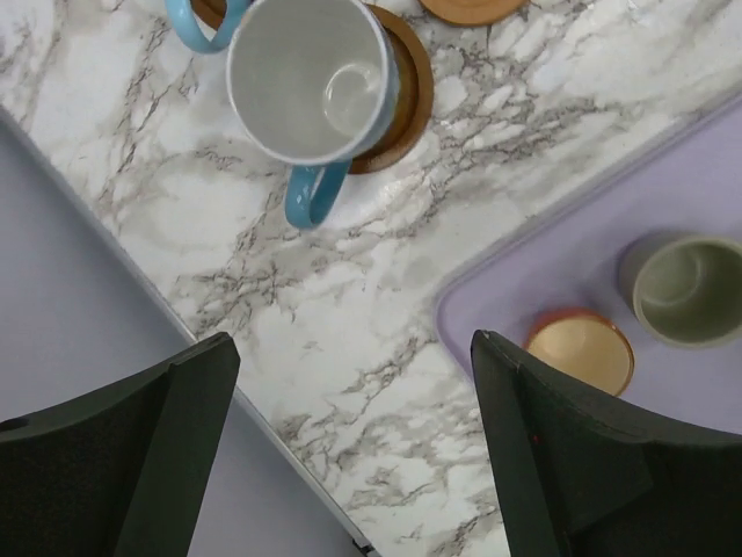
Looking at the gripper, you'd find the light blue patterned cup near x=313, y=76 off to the left in this shot.
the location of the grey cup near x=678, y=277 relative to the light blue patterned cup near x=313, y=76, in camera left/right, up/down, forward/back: 241 millimeters right, 135 millimeters down and 7 millimeters back
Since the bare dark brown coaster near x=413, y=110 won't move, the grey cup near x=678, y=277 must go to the left in the image to meet it.
